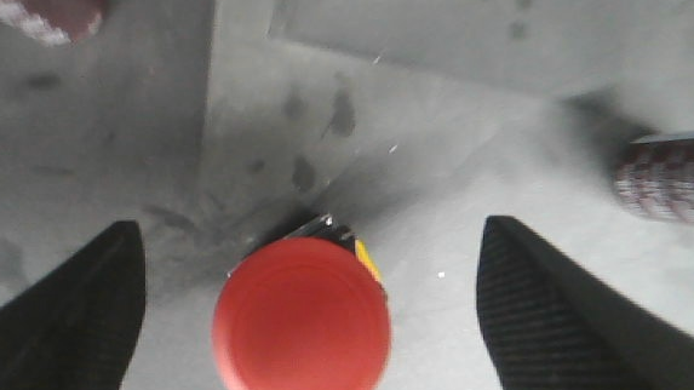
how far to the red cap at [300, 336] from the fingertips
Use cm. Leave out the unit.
2.3
